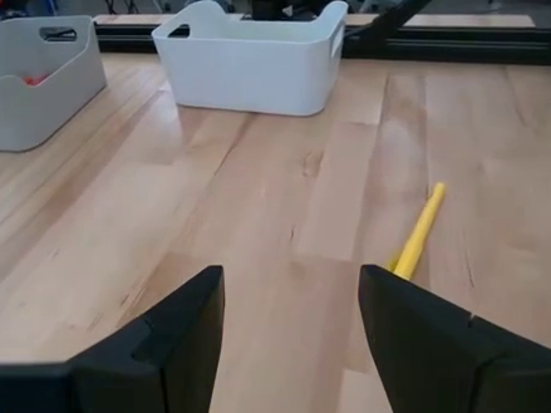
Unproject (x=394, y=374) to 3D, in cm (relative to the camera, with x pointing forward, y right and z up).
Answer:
(8.6, 2.5, -3.5)

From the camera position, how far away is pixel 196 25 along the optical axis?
0.524 meters

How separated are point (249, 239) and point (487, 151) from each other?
0.238 metres

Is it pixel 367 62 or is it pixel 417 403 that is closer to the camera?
pixel 417 403

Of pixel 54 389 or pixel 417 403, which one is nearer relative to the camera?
pixel 54 389

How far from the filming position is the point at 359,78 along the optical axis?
0.511m

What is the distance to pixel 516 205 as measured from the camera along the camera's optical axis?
0.325 metres

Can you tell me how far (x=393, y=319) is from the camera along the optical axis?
85 mm

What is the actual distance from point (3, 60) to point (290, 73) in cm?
39.1

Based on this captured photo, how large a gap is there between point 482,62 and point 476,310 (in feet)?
1.287

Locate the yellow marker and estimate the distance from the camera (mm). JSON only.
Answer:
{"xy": [418, 231], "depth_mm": 296}

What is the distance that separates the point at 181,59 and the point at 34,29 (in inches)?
10.25

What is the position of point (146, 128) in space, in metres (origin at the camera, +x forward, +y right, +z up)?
(0.450, -0.145, 0.087)

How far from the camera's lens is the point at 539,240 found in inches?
11.65

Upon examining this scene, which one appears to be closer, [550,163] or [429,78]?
[550,163]

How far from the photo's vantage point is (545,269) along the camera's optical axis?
27.6 centimetres

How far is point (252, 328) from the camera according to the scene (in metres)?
0.251

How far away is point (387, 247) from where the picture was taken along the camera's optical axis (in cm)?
29.7
